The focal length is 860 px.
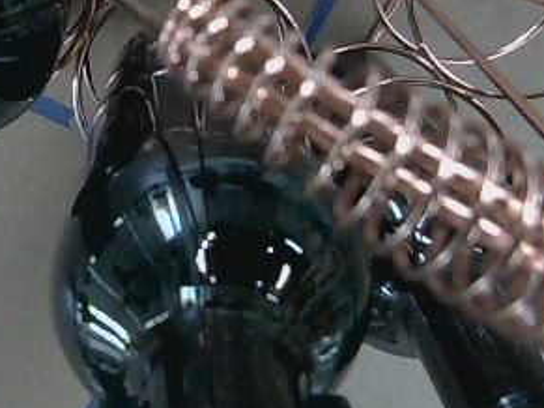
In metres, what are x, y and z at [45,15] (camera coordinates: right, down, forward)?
(-0.065, -0.054, 0.242)

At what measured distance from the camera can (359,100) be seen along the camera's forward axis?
0.105 meters

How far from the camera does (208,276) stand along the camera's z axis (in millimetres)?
168

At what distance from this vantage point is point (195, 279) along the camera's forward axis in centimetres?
16.8

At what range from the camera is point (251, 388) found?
0.143 m

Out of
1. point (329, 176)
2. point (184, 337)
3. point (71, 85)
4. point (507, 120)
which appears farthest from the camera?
point (507, 120)

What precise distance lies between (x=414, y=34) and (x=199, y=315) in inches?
11.30

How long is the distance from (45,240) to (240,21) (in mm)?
354

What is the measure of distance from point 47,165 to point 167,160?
258 mm

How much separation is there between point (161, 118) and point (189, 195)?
0.042m

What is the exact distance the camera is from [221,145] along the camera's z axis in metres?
0.187

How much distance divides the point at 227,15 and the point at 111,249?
0.080 metres

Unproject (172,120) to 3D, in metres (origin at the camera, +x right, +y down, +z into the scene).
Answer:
(-0.024, -0.020, 0.207)

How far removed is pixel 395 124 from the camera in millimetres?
108

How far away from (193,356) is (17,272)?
31.8cm

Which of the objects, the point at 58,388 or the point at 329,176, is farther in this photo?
the point at 58,388

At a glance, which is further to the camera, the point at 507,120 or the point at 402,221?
the point at 507,120

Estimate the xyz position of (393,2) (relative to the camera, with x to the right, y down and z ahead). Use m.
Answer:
(0.058, -0.096, 0.416)

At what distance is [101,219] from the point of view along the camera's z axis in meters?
0.179

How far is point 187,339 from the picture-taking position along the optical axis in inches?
6.14

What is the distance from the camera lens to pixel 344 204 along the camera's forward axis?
113 millimetres

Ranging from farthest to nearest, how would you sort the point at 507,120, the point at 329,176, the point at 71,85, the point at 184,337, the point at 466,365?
the point at 507,120 → the point at 71,85 → the point at 466,365 → the point at 184,337 → the point at 329,176

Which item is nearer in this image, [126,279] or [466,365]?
[126,279]
